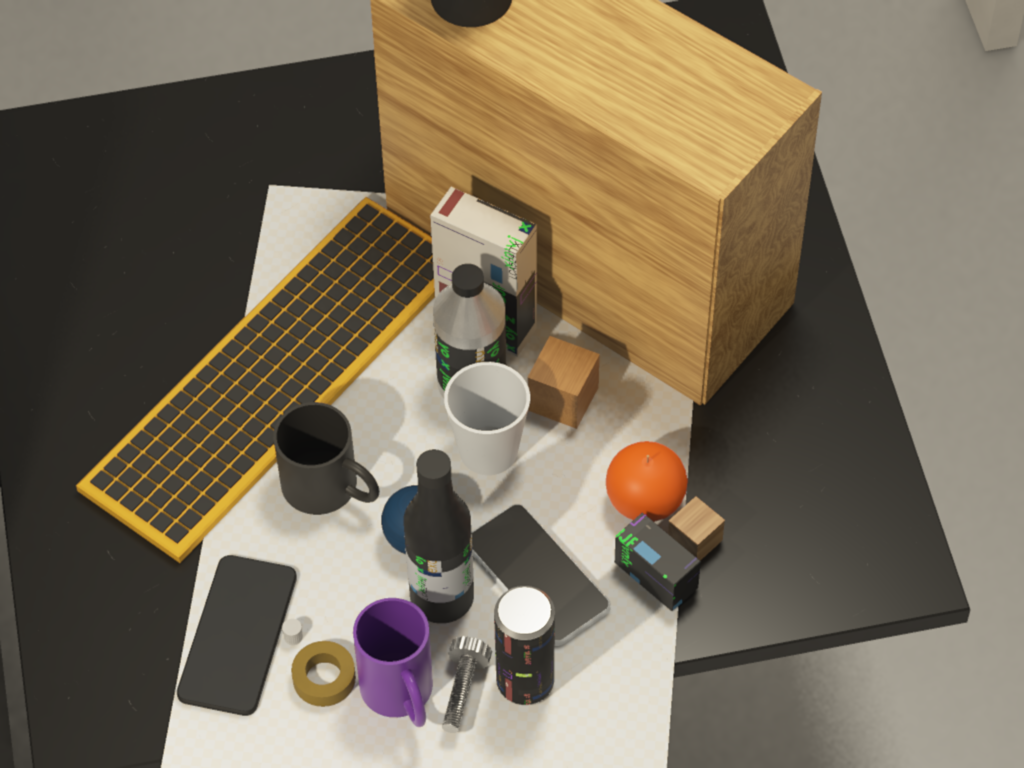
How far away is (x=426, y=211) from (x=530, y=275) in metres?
0.176

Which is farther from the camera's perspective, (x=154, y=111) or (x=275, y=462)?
(x=154, y=111)

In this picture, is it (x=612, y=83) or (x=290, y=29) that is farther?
(x=290, y=29)

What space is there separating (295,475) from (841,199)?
1.393m

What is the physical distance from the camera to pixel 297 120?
2818 millimetres

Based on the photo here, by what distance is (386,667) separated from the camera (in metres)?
2.351

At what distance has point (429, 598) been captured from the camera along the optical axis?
2448mm

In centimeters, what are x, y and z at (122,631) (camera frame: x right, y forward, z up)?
(-36.0, 248.5, -22.8)

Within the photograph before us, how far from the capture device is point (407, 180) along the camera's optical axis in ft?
8.789

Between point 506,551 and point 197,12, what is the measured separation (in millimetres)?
1593

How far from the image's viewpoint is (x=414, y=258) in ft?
8.841

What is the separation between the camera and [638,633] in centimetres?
247.7

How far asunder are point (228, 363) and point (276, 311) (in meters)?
0.075

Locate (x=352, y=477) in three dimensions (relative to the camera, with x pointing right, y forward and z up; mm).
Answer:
(-151, 2540, -88)

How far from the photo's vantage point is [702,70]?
7.956 feet

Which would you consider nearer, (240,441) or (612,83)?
(612,83)

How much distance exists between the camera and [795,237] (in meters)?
2.572
